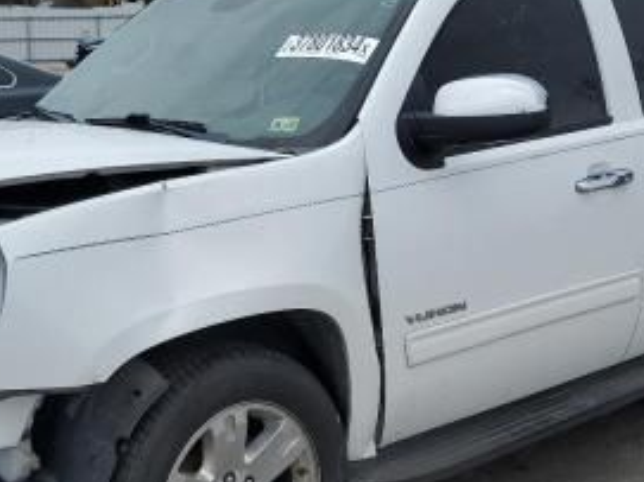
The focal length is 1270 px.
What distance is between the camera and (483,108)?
3.58m

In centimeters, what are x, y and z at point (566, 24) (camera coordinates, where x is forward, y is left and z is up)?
(433, -82, 72)

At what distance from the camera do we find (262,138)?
3699mm

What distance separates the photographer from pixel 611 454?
5028mm

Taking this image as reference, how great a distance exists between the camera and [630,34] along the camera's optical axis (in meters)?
4.53

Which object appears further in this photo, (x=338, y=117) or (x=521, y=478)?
(x=521, y=478)

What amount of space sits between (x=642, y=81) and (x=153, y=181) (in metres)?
2.01

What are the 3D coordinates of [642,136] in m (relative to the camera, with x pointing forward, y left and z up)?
(4.43, -1.10, 0.35)

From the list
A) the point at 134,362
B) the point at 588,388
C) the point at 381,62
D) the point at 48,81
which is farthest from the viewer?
the point at 48,81

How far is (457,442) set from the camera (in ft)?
12.9

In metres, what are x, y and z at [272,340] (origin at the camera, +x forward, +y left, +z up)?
(3.59, 0.14, -0.28)

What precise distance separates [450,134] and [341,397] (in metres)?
0.81

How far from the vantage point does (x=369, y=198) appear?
358 cm

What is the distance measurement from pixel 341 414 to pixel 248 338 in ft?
1.30

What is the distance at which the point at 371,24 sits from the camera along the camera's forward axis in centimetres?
392

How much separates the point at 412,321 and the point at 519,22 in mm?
1118

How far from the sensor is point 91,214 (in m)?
2.99

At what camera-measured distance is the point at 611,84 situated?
173 inches

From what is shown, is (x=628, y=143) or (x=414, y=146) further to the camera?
(x=628, y=143)

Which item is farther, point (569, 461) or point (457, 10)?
point (569, 461)

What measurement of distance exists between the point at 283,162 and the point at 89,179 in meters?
0.52

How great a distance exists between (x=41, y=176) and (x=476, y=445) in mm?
1641

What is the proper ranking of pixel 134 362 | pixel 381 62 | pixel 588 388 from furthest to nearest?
pixel 588 388
pixel 381 62
pixel 134 362
